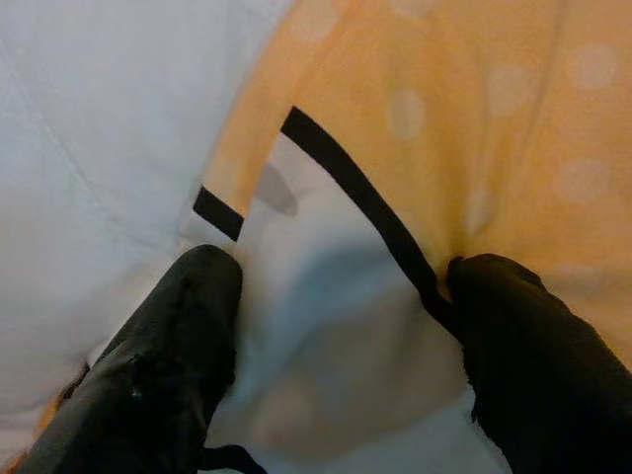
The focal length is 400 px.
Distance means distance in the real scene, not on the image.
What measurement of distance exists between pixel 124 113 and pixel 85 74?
0.46 inches

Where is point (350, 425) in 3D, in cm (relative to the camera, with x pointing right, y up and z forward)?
(0.8, -4.6, 9.7)

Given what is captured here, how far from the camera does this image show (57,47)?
9.1 cm

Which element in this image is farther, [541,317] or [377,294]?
[377,294]

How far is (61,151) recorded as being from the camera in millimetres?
97

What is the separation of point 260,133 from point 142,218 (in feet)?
0.119

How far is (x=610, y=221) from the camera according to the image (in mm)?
90

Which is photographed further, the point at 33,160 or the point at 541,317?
the point at 33,160

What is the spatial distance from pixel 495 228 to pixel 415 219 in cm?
2.0

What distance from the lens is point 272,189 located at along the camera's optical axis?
9.1 centimetres

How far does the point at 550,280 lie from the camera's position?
9.4 cm

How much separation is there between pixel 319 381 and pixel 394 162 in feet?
0.176

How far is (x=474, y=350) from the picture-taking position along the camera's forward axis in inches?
3.47

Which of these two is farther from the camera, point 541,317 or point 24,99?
point 24,99

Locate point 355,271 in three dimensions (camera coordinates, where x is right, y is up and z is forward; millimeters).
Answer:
(9, -8, 91)

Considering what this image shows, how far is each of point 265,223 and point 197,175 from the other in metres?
0.021

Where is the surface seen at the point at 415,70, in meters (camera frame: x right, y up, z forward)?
(0.021, 0.035, 0.086)

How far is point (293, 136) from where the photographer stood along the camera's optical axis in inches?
3.52

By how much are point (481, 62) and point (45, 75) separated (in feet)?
0.322

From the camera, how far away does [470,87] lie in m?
0.087

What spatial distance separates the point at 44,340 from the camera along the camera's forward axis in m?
0.101
